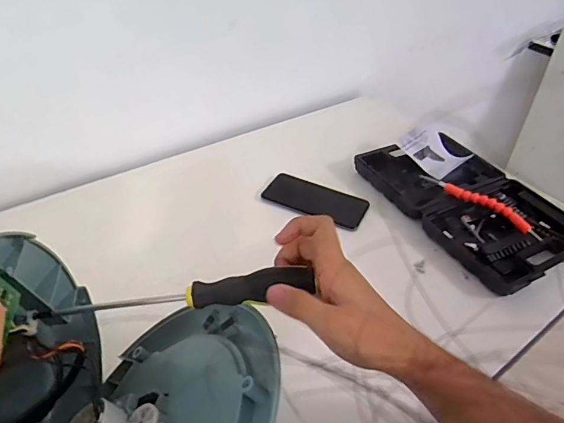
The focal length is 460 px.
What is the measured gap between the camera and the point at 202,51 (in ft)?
3.626

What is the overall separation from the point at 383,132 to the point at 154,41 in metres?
0.577

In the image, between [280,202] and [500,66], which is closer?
[280,202]

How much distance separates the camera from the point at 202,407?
1.156ft

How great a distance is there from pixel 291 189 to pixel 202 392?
41.4cm

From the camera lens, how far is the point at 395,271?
0.638m

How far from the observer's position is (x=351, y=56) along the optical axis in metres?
1.163

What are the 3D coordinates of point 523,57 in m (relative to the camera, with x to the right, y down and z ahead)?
(0.709, -0.452, 1.301)

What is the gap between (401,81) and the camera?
1181 mm

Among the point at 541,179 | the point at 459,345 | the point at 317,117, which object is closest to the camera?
the point at 459,345

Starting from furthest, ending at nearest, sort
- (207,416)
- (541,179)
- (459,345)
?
1. (541,179)
2. (459,345)
3. (207,416)

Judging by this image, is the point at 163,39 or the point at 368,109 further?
the point at 163,39

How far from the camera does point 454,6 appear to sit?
1.037m

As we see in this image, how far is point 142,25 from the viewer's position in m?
1.035

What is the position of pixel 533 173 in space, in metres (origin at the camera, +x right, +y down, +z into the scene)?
(0.898, -0.137, 1.579)

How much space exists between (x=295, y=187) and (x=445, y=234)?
24.2cm

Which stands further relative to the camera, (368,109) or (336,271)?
(368,109)

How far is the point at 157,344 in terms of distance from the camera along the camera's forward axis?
0.452 meters

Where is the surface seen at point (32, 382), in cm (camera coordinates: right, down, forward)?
(-22.4, 15.5, 42.6)

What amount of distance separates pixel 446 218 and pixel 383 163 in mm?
152

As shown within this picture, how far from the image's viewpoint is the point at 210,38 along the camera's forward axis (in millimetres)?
1086

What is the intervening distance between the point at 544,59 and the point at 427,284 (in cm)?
101.2

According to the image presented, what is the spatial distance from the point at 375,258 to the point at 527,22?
0.898m
